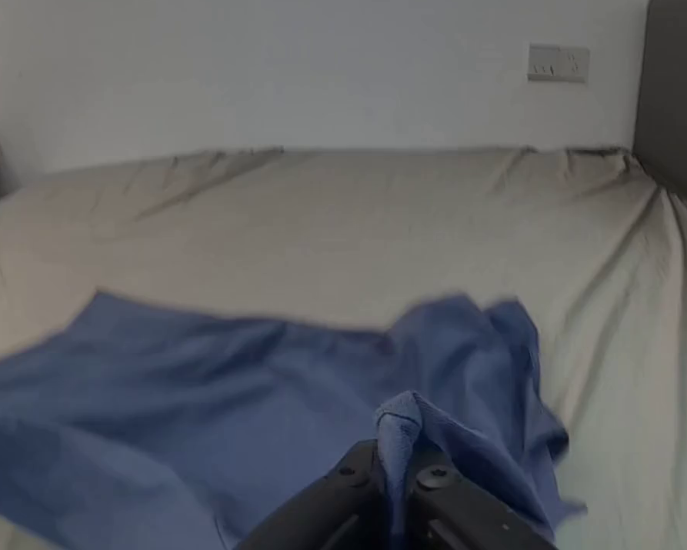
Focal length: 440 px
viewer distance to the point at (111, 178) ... 119.9 centimeters
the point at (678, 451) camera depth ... 30.9 centimeters
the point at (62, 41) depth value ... 113.4 centimeters
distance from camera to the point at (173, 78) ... 117.2 centimeters
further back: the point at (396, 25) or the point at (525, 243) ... the point at (396, 25)
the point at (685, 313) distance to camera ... 46.7 centimeters
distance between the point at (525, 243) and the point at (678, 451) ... 42.8 centimeters
